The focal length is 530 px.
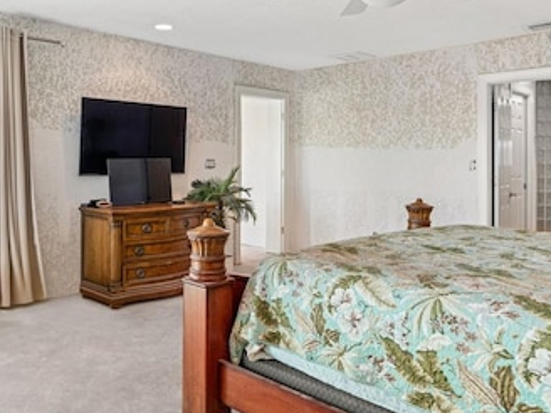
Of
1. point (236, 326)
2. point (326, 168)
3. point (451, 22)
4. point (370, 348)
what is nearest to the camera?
point (370, 348)

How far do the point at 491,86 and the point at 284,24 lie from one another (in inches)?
88.5

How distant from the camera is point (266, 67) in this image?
21.5 feet

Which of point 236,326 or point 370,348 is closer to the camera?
point 370,348

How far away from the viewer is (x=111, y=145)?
4820 mm

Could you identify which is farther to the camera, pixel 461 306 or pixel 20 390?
pixel 20 390

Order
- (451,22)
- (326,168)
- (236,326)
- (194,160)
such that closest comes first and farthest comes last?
(236,326) < (451,22) < (194,160) < (326,168)

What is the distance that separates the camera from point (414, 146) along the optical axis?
5987mm

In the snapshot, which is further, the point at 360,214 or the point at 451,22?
the point at 360,214

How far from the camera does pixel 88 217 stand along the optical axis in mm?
4589

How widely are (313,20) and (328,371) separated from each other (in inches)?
130

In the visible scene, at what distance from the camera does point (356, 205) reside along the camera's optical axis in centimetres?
652

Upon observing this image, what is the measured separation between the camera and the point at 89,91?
15.3ft

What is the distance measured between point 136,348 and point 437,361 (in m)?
2.28

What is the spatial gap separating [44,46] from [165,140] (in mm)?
1504

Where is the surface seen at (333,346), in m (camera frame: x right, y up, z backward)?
(0.19, -0.48, -1.94)

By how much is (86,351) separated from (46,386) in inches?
21.3

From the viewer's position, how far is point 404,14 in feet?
14.4

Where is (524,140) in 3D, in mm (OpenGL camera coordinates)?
(2741, 769, -6376)

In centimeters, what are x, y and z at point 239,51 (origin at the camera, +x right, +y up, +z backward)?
(-40, 169, -565)

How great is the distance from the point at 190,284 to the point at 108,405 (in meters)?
0.94

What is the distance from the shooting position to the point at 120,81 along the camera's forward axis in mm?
4913

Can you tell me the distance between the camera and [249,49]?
557 centimetres
